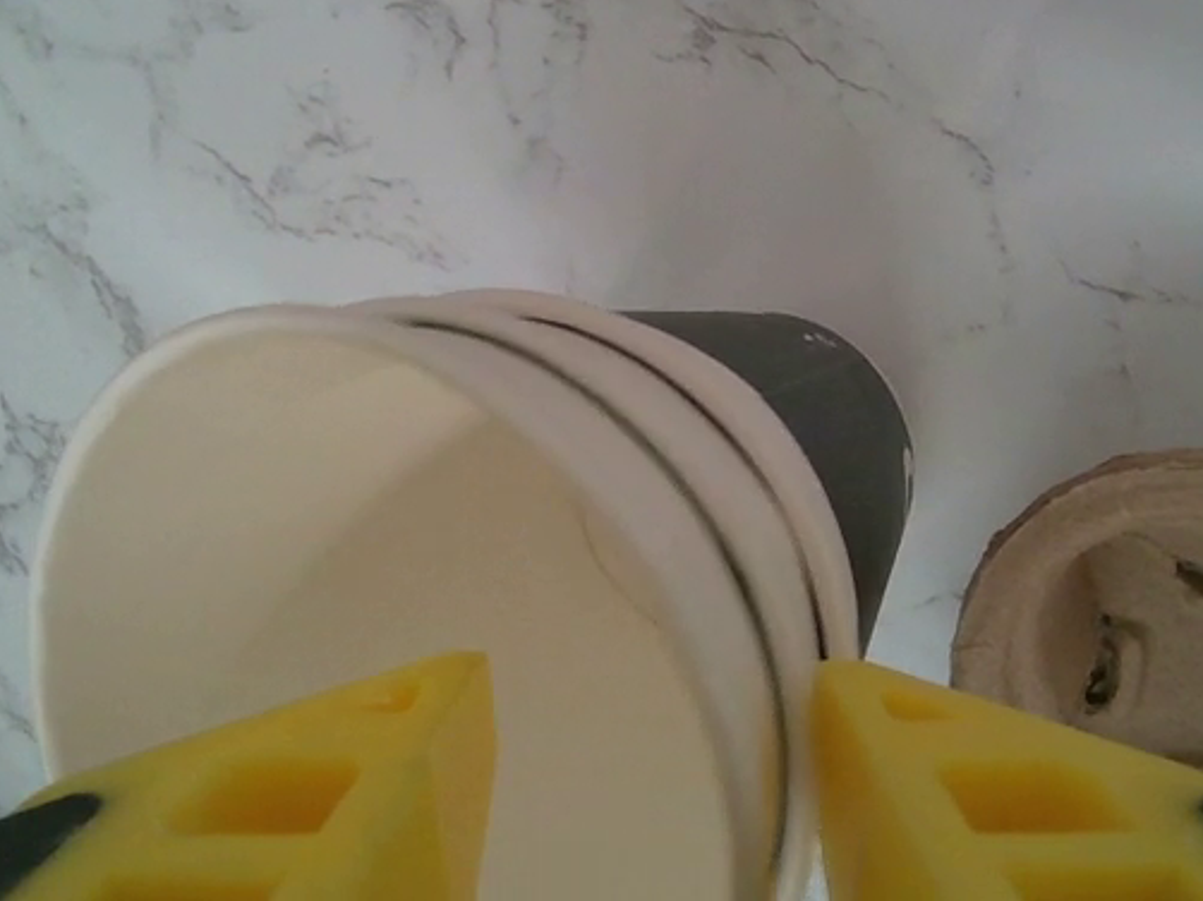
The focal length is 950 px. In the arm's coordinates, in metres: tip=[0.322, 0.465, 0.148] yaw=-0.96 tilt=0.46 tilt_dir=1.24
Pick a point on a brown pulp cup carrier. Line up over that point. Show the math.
Brown pulp cup carrier: pixel (1187, 645)
Spot straight below the gripper: (814, 460)
Error right in the picture ≈ 0.077 m
Error up in the picture ≈ -0.032 m
Picture right, in the arm's axes = (cos(yaw), sin(yaw)) = (cos(-0.96), sin(-0.96)) = (0.574, -0.819)
Picture up, in the arm's axes = (-sin(yaw), cos(yaw)) = (0.819, 0.574)
Move = error right × picture right + error up × picture up = 0.077 × (0.574, -0.819) + (-0.032) × (0.819, 0.574) = (0.018, -0.081) m
Goal = tip + move = (0.322, 0.465) + (0.018, -0.081) = (0.340, 0.384) m
Distance to move = √(0.018² + (-0.081)²) = 0.083 m
Lined up to begin with (within 0.02 m)? 0.083 ≥ 0.02, so no
